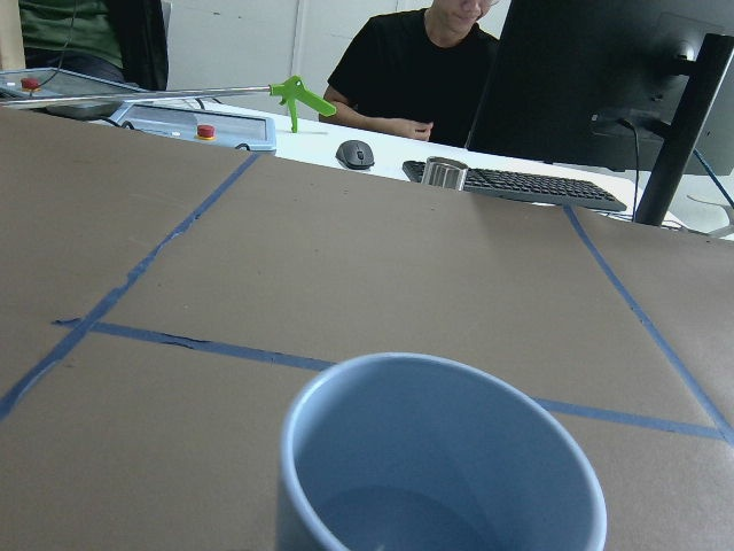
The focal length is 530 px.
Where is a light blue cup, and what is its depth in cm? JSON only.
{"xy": [411, 450], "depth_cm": 17.2}
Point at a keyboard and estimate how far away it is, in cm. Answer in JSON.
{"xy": [536, 188], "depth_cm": 104.5}
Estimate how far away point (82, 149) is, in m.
0.585
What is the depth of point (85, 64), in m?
1.426
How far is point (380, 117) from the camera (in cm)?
147.6
